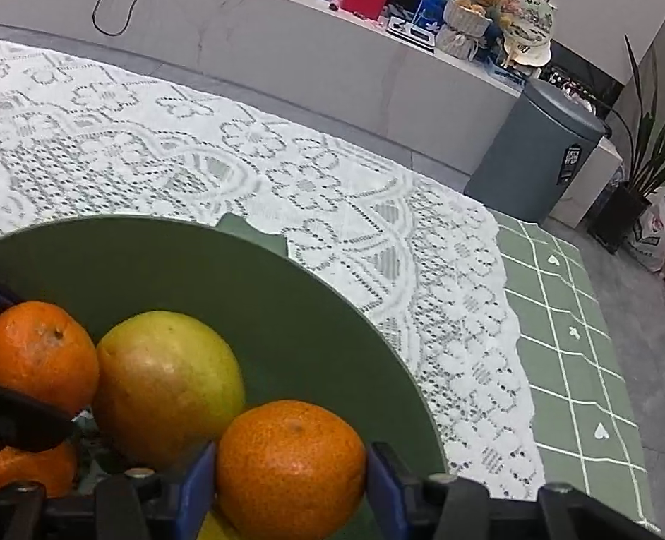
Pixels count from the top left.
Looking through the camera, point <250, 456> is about 0.132 m away.
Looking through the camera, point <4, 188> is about 0.296 m away.
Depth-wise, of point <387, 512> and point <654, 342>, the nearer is point <387, 512>.
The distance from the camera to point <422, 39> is 1.439 m.
